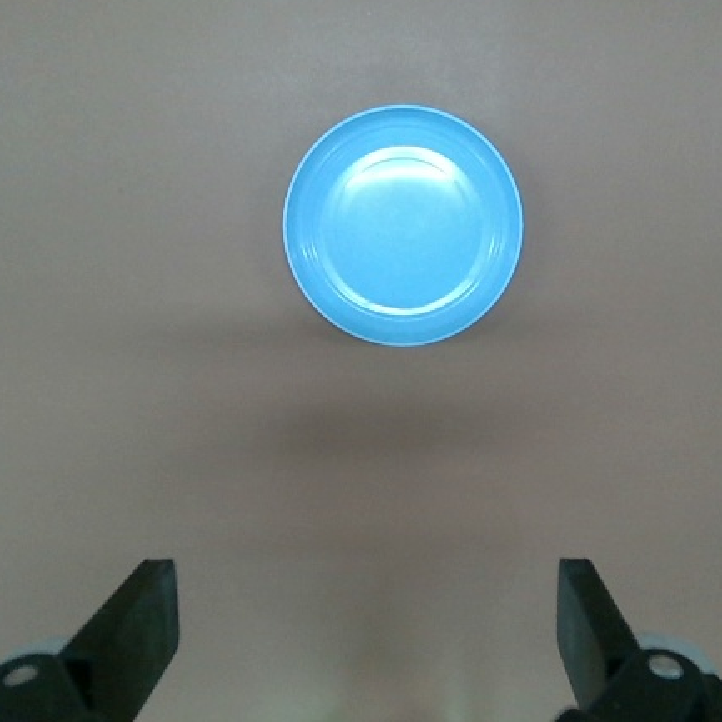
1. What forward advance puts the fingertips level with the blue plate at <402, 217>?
The blue plate at <402, 217>: 39.5 cm.
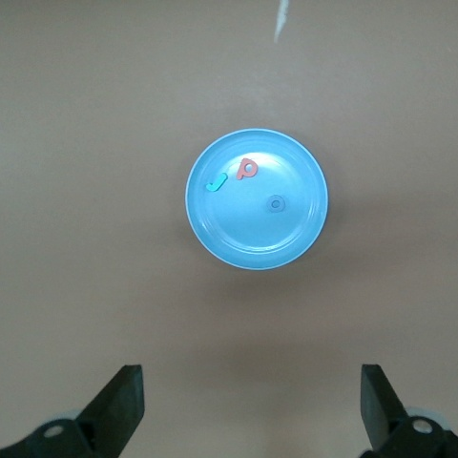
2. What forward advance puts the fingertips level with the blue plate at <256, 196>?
The blue plate at <256, 196>: 37.2 cm.
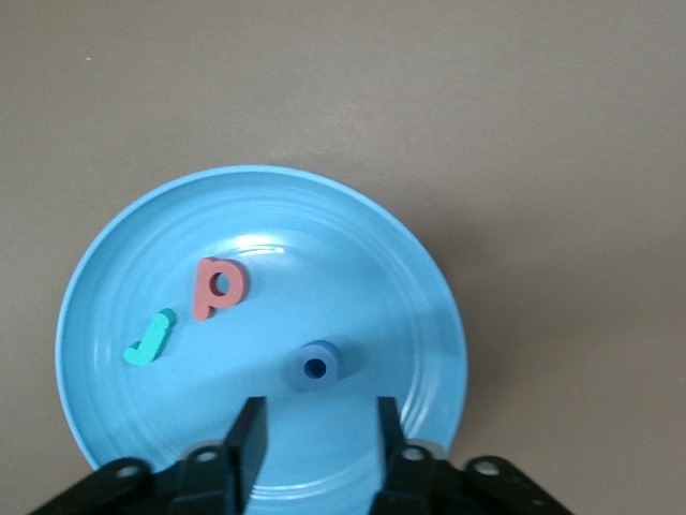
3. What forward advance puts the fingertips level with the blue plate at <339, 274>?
The blue plate at <339, 274>: 4.6 cm.
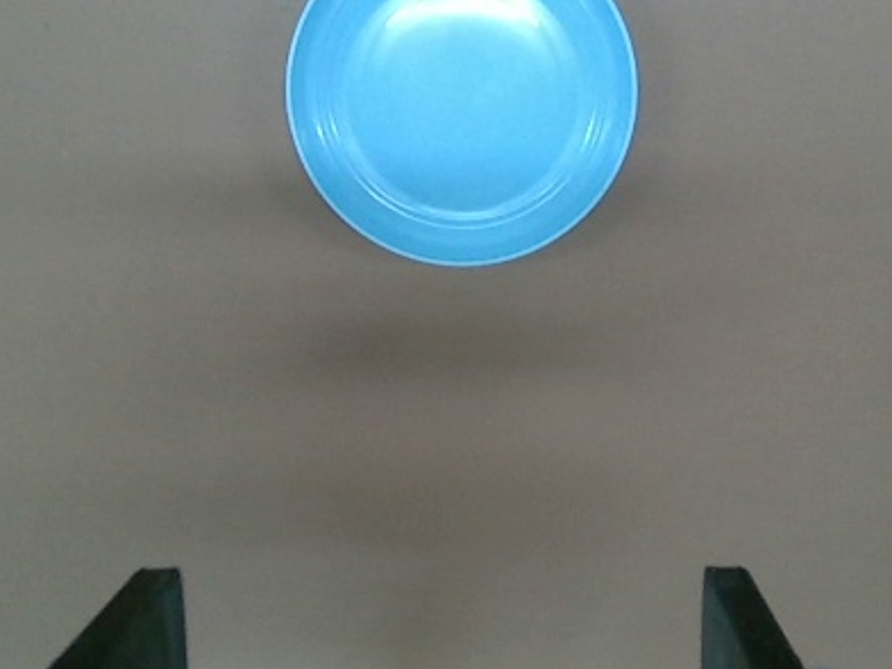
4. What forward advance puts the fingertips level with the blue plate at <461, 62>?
The blue plate at <461, 62>: 35.6 cm.
